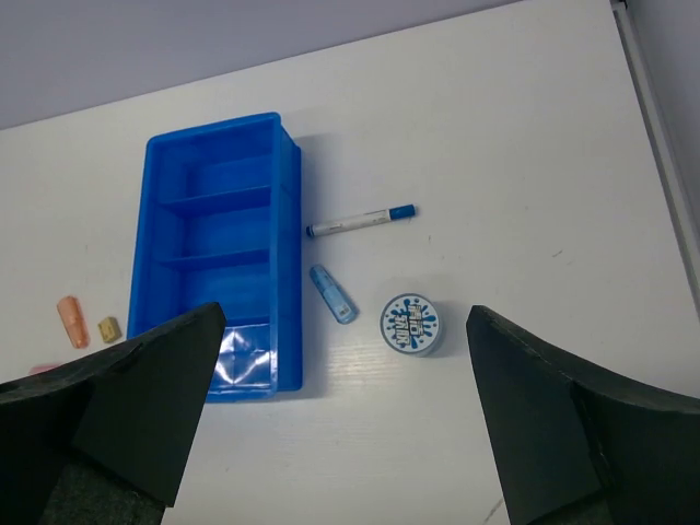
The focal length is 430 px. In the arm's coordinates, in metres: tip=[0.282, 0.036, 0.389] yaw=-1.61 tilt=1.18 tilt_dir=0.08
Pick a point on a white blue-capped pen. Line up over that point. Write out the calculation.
White blue-capped pen: at (385, 216)
Going straight down, the gripper lands at: (442, 368)
Gap right in the picture ≈ -0.063 m
Gap up in the picture ≈ 0.190 m
Picture right, in the arm's axes = (cos(yaw), sin(yaw)) = (cos(-1.61), sin(-1.61)) = (-0.039, -0.999)
Picture up, in the arm's axes = (-sin(yaw), cos(yaw)) = (0.999, -0.039)
Move = gap right × picture right + gap up × picture up = -0.063 × (-0.039, -0.999) + 0.190 × (0.999, -0.039) = (0.192, 0.056) m
Goal = tip + move = (0.282, 0.036) + (0.192, 0.056) = (0.474, 0.092) m
Length of the move = √(0.192² + 0.056²) = 0.200 m
Lined up to begin with (within 0.02 m)? 0.200 ≥ 0.02, so no
